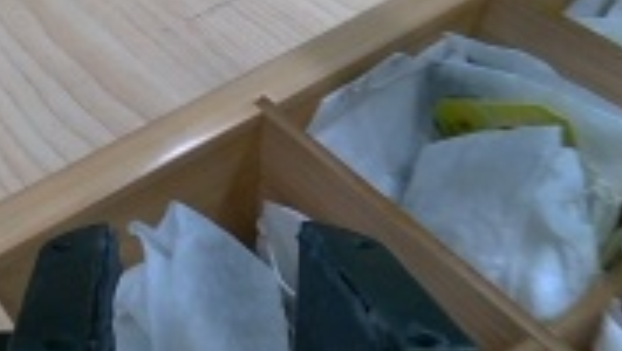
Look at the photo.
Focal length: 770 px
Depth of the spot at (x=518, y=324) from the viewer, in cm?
The spot at (x=518, y=324) sits about 13.1 centimeters away.
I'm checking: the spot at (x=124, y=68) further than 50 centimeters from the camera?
No
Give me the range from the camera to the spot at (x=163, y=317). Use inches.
That's 5.2 inches.
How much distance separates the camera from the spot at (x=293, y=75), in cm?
That's 16.8 centimeters.
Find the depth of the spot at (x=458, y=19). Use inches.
About 7.5 inches from the camera.
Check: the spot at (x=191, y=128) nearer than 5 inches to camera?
No
